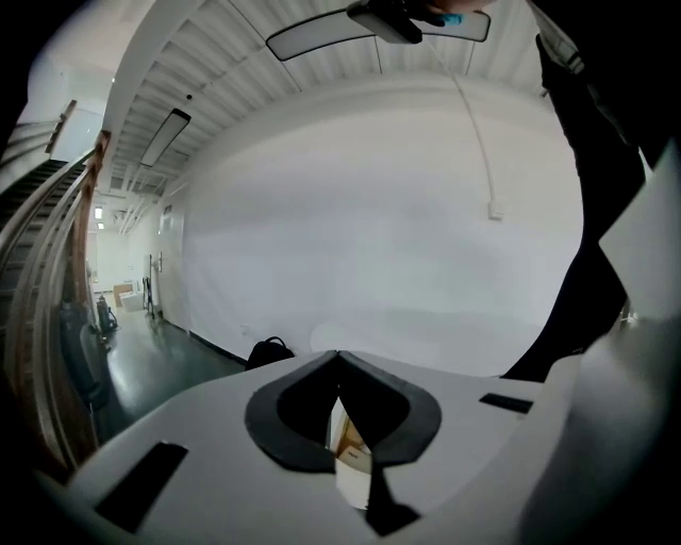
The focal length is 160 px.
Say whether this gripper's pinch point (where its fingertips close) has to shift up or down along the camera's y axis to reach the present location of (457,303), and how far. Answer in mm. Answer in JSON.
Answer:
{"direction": "down", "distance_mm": 118}

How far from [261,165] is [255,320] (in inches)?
50.08

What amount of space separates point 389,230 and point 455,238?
14.39 inches

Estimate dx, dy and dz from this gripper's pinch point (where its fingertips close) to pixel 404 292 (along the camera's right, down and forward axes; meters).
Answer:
(0.354, 0.054, 0.736)

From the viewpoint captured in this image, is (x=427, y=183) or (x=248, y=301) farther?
(x=248, y=301)

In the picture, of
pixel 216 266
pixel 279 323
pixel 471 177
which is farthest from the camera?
pixel 216 266

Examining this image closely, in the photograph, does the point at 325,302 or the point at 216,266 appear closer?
the point at 325,302

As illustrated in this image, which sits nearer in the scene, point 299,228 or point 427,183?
point 427,183

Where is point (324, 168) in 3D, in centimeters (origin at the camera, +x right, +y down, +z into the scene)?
(-10.0, -67.9, 93.8)

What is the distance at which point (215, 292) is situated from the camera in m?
1.346

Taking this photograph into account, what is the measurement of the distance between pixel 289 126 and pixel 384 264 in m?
1.316

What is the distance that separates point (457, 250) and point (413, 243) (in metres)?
0.244

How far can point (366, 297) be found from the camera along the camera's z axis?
913 mm

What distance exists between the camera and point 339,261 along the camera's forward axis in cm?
94.8

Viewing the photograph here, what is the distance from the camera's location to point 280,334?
112.0 centimetres

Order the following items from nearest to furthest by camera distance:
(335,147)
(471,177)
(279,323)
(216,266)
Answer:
(471,177) → (335,147) → (279,323) → (216,266)

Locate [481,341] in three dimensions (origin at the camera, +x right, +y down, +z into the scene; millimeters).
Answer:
(822, 397, 708)

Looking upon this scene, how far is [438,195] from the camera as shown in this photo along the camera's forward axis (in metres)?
0.750

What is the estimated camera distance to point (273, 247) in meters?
1.087

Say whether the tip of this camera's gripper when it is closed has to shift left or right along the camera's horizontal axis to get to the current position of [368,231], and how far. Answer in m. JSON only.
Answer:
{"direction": "right", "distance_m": 0.158}

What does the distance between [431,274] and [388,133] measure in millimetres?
899

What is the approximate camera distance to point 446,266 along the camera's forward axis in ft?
2.521

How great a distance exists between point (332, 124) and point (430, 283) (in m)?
1.242

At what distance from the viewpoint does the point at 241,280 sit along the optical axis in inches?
47.64

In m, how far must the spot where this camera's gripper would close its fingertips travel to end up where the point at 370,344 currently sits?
0.910

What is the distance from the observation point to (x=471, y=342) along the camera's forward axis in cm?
72.7

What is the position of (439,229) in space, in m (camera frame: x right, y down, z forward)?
(0.541, -0.233, 0.766)
